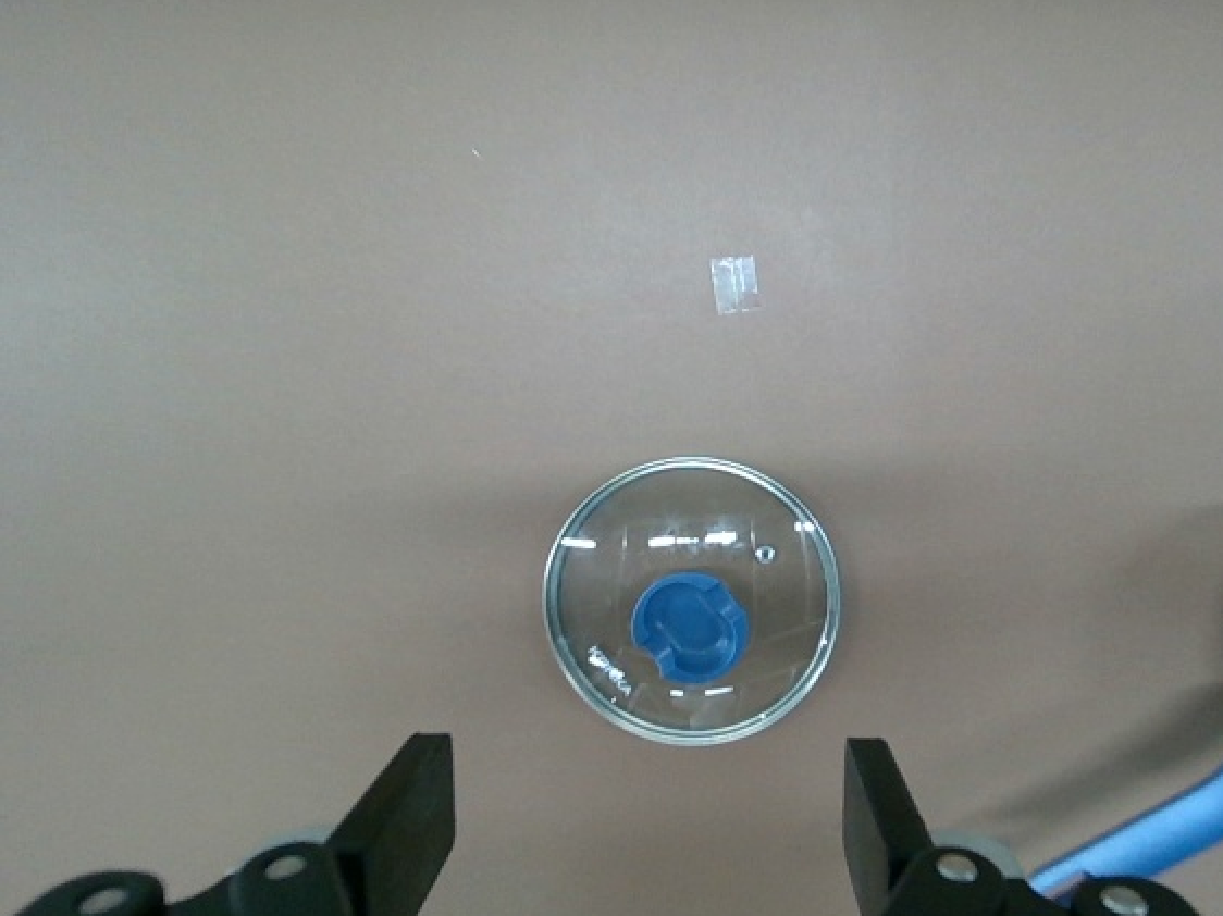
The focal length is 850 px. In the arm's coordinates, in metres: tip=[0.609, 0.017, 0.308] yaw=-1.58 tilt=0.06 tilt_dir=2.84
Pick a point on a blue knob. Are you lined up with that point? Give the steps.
Blue knob: at (688, 619)
Going straight down, the gripper lands at: (695, 474)
Offset right in the image: about -0.004 m
Offset up in the image: about -0.067 m
Image right, in the arm's axes = (cos(yaw), sin(yaw)) = (cos(-1.58), sin(-1.58)) = (-0.009, -1.000)
Image up, in the arm's axes = (-sin(yaw), cos(yaw)) = (1.000, -0.009)
Move = offset right * image right + offset up * image up = -0.004 * (-0.009, -1.000) + (-0.067) * (1.000, -0.009) = (-0.067, 0.005) m
Goal = tip + move = (0.609, 0.017) + (-0.067, 0.005) = (0.542, 0.022) m
Distance to move = sqrt((-0.067)^2 + 0.005^2) = 0.067 m
Lined up (within 0.02 m)? 0.067 >= 0.02, so no
